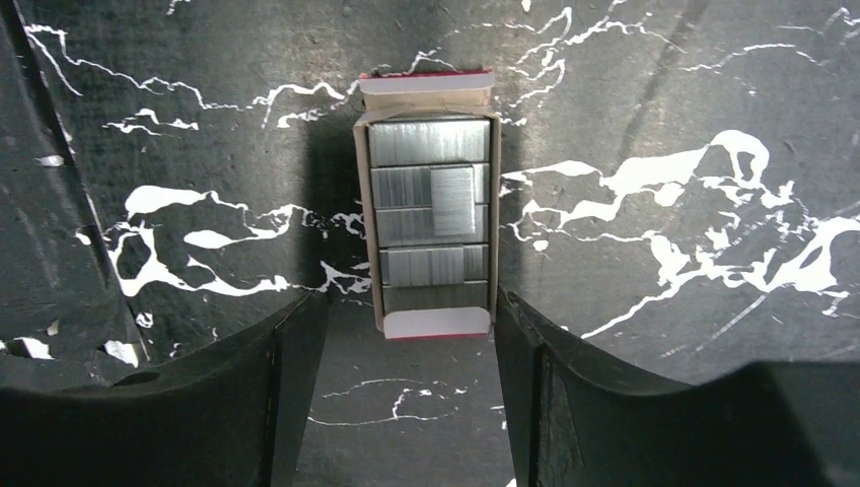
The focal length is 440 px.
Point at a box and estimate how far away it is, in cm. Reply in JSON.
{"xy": [413, 95], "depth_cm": 11.9}
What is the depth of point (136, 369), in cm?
16.7
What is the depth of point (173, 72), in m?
0.12
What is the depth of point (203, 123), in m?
0.13
